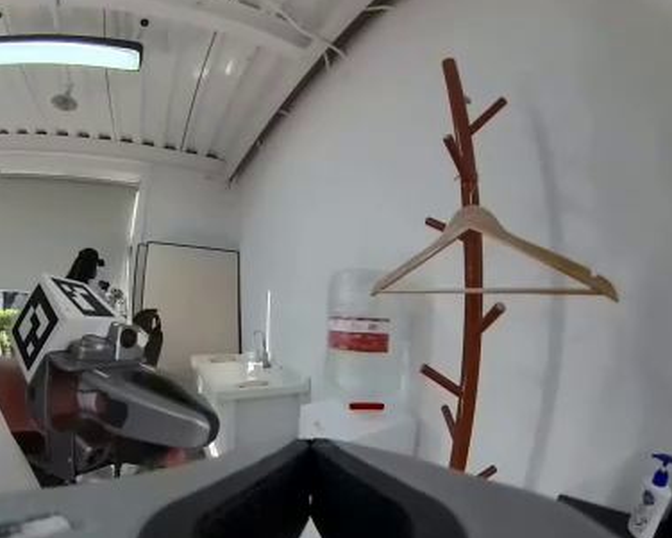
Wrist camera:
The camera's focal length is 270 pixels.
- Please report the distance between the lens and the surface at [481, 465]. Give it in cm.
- 58.3 centimeters
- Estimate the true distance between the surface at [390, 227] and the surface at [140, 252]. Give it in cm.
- 250.1 centimeters
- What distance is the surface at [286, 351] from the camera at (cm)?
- 159.6 centimeters
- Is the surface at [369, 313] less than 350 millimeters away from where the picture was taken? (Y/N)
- N
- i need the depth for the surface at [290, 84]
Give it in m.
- 1.786 meters
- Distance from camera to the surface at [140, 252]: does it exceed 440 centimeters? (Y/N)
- N
